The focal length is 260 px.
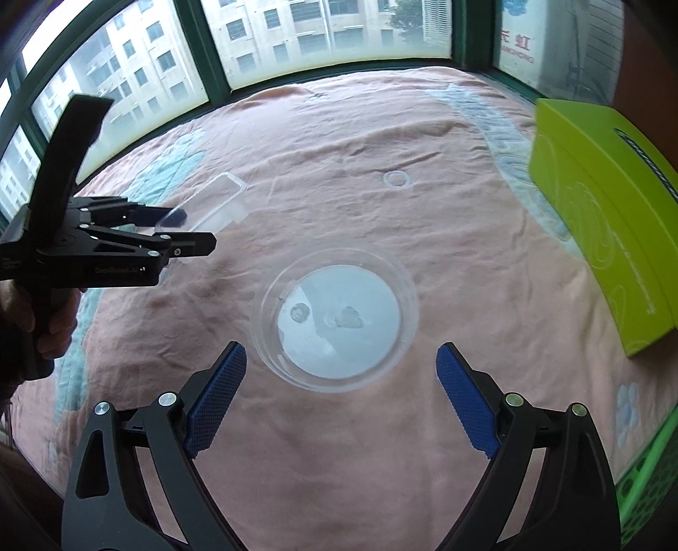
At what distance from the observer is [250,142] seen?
310 mm

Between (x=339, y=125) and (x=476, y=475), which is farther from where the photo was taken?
(x=339, y=125)

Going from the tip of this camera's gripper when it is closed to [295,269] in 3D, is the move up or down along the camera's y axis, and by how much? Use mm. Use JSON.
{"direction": "up", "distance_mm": 39}

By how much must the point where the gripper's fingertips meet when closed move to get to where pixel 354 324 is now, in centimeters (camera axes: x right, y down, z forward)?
(0.7, -0.7, 2.2)

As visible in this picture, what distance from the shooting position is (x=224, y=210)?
222 mm

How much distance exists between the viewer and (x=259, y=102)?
0.408m

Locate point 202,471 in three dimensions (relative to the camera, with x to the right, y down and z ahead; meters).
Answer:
(-0.085, 0.121, 0.108)

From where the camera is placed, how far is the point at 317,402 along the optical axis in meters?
0.129

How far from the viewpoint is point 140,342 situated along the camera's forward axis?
16.5cm

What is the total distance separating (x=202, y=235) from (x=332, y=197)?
0.111m

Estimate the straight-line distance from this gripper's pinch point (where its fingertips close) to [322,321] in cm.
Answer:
3.0

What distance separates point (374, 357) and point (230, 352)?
7.7 cm

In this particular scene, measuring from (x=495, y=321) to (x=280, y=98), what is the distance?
1.634 ft

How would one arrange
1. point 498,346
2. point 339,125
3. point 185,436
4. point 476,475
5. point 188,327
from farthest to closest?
1. point 339,125
2. point 188,327
3. point 498,346
4. point 476,475
5. point 185,436

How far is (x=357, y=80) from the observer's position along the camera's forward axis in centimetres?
40.7

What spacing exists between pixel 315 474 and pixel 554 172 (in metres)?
0.286

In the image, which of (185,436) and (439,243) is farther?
(439,243)

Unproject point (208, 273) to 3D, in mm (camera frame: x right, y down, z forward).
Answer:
(-107, 0, 192)

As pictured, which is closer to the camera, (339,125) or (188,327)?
(188,327)

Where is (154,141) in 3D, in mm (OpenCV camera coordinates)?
(-440, -312, 440)

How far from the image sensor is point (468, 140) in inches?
9.66

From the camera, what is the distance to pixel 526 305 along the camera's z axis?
0.450ft

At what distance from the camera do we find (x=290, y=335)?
0.154 metres

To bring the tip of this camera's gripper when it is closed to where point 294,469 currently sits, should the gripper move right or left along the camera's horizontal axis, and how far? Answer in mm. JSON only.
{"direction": "left", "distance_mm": 26}

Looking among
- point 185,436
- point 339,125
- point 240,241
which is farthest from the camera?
point 339,125

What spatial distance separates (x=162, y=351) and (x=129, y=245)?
0.085 meters

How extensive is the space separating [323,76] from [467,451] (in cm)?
63.8
